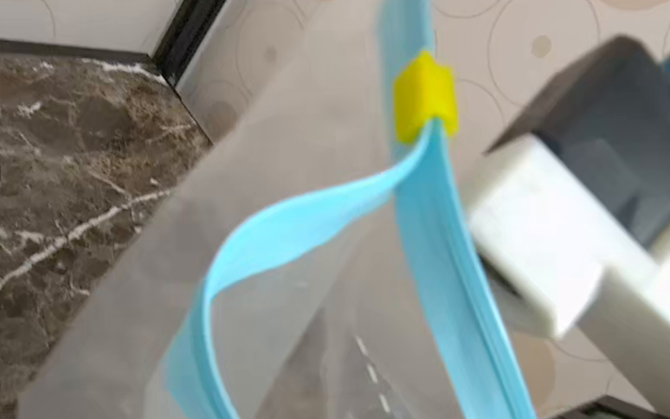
Query: At what distance from the camera does the spot at pixel [598, 87] appear? Answer in cm. Reply in plain English.
Result: The spot at pixel [598, 87] sits about 10.3 cm away.
Query: Depth of the spot at pixel [210, 60] from the viewer? Answer in cm. Reply in plain English.
Result: The depth is 79.4 cm.
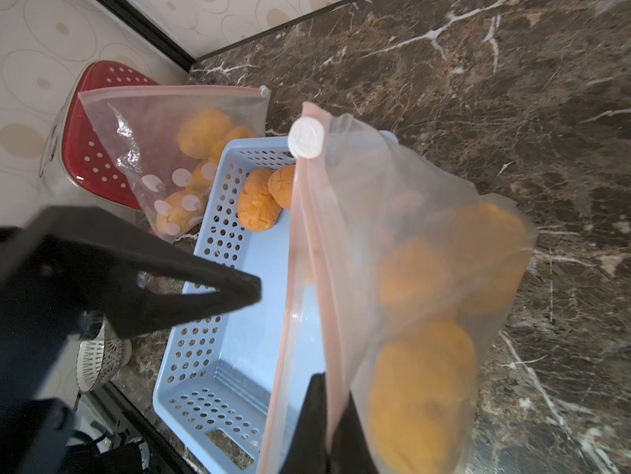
Query: At what distance from the camera does the spot at pixel [214, 152] appear? Answer in cm. Reply in plain English.
Result: The spot at pixel [214, 152] sits about 39.9 cm away.
Query: Depth of the spot at pixel [82, 303] from the viewer? Answer in cm. Reply in plain English.
Result: The depth is 12.7 cm.
